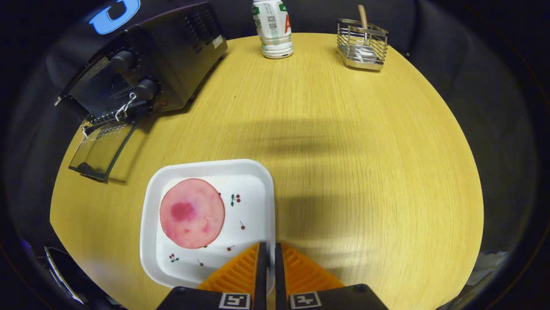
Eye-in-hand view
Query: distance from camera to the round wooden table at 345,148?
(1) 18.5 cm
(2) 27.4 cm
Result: (1) 18.5 cm
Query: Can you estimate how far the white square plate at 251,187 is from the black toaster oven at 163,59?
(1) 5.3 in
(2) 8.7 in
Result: (2) 8.7 in
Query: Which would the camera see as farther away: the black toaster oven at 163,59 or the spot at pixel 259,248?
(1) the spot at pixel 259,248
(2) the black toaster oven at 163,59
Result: (2) the black toaster oven at 163,59
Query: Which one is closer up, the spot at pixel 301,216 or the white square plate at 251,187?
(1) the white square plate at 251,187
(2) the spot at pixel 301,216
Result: (2) the spot at pixel 301,216
